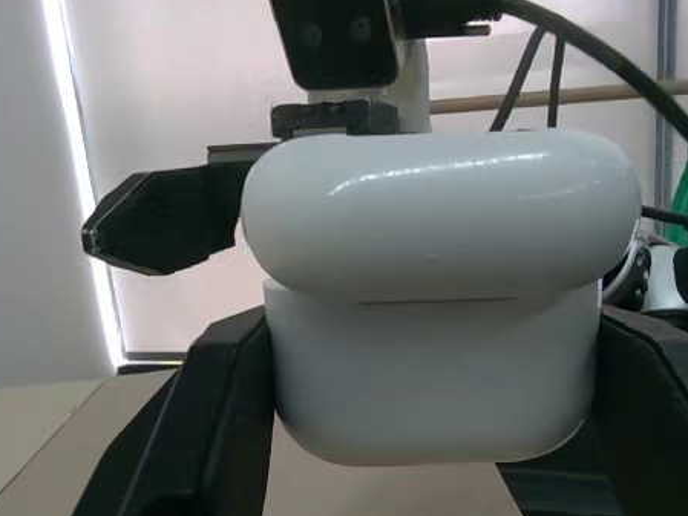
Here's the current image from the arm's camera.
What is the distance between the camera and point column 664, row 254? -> I'd estimate 0.354 m.
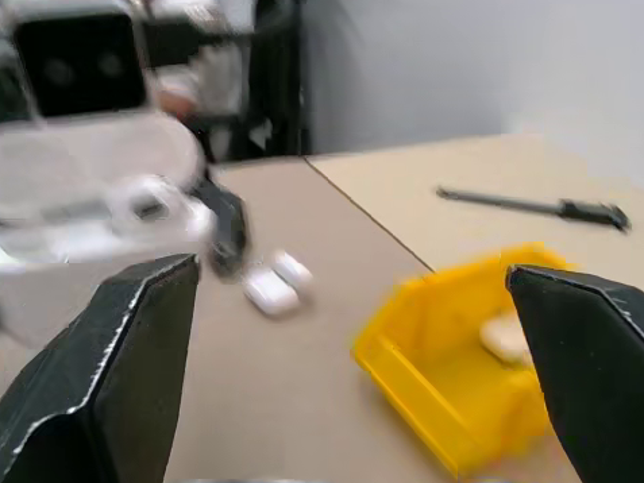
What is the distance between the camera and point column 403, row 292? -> I'd estimate 0.354 m.
